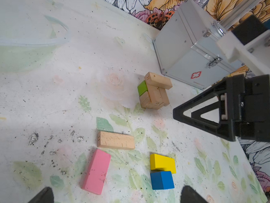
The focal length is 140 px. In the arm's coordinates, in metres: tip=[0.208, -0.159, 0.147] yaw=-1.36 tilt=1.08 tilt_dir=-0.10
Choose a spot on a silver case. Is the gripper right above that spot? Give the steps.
Silver case: pixel (188, 53)
Spot straight below the gripper: (69, 200)
Offset right in the image ≈ 0.261 m
Offset up in the image ≈ 0.349 m
Image right, in the arm's axes = (cos(yaw), sin(yaw)) = (cos(-1.36), sin(-1.36)) = (0.209, -0.978)
Image up, in the arm's axes = (-sin(yaw), cos(yaw)) = (0.978, 0.209)
Move = offset right * image right + offset up * image up = 0.261 * (0.209, -0.978) + 0.349 * (0.978, 0.209) = (0.396, -0.182) m
Goal = tip + move = (0.208, -0.159) + (0.396, -0.182) = (0.604, -0.341) m
Length of the move = sqrt(0.396^2 + (-0.182)^2) = 0.436 m
Lined up (within 0.02 m)? 0.436 >= 0.02, so no
